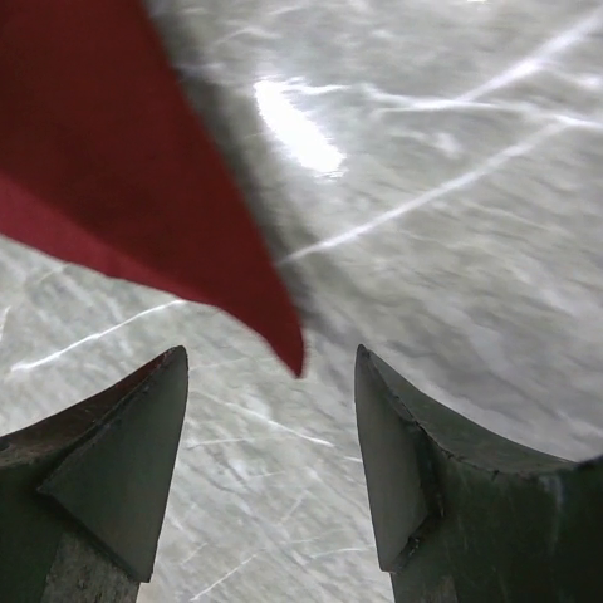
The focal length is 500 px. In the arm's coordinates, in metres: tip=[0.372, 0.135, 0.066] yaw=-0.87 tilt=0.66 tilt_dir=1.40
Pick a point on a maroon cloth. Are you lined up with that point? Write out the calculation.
Maroon cloth: at (38, 116)
Going straight down, the gripper lands at: (334, 300)
Gap right in the image ~ -0.145 m
Gap up in the image ~ 0.067 m
Image right, in the arm's axes = (cos(yaw), sin(yaw)) = (cos(-0.87), sin(-0.87)) = (0.645, -0.764)
Image up, in the arm's axes = (-sin(yaw), cos(yaw)) = (0.764, 0.645)
Move = gap right * image right + gap up * image up = -0.145 * (0.645, -0.764) + 0.067 * (0.764, 0.645) = (-0.042, 0.154) m
New position = tip + move = (0.372, 0.135) + (-0.042, 0.154) = (0.330, 0.289) m
Length of the move = sqrt((-0.042)**2 + 0.154**2) = 0.160 m
Lined up (within 0.02 m)? 0.160 >= 0.02, so no
